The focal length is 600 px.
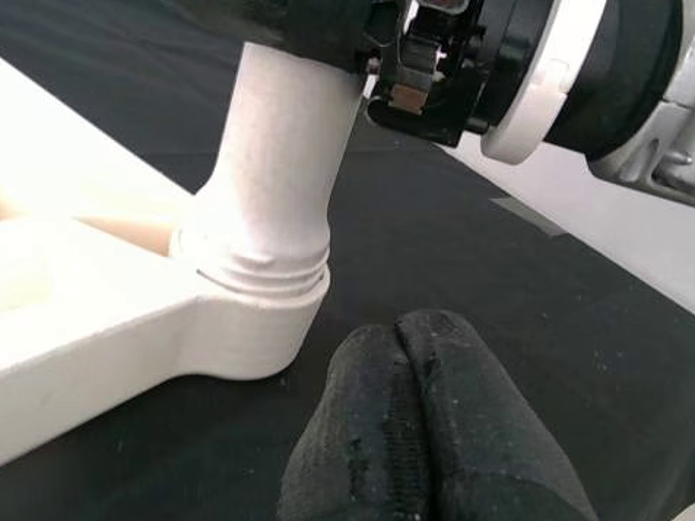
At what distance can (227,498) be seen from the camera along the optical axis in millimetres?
216

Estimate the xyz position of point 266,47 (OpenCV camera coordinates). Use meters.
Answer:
(-0.024, -0.062, 0.176)

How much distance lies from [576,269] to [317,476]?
1.587 feet

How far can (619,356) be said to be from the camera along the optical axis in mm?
406

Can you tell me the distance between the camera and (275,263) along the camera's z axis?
0.751 ft

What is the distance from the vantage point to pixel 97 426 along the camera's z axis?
0.723 ft

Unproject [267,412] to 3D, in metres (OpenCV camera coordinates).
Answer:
(-0.034, 0.065, 0.253)

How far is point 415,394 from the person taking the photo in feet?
0.241

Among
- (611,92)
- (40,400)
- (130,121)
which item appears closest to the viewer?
(611,92)

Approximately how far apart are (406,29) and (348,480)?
11.4 cm

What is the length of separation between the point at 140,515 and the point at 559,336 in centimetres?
29.8

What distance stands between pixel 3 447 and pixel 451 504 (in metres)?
0.181

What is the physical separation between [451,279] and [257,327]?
0.206 m

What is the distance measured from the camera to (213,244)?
22.5cm

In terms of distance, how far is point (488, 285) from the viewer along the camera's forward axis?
42.6 cm

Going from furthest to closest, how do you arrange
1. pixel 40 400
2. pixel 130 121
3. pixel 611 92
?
pixel 130 121, pixel 40 400, pixel 611 92

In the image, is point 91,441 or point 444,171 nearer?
point 91,441

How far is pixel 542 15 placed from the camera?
5.39 inches

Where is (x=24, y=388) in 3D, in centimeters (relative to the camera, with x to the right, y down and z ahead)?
(-10.2, 4.1, 18.8)

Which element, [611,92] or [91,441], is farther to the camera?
[91,441]

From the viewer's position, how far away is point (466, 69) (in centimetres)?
14.4

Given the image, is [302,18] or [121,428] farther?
[121,428]
